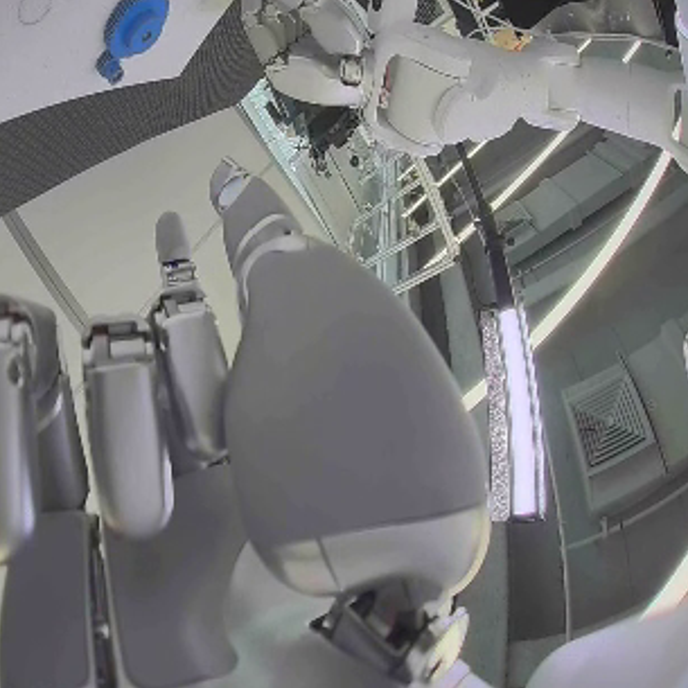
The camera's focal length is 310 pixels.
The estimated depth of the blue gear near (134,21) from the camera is 138 mm.
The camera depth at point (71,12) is 91 mm.
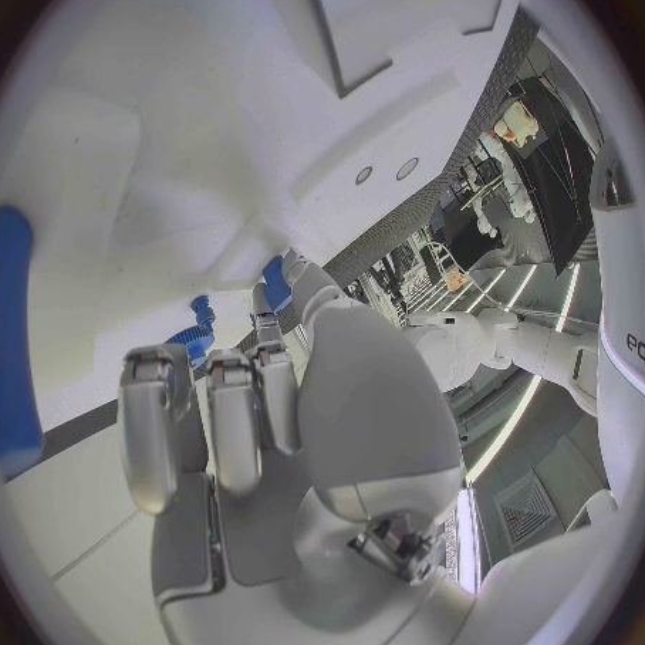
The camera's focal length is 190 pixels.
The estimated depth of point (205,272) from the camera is 101 mm.
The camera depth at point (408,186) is 170 mm.
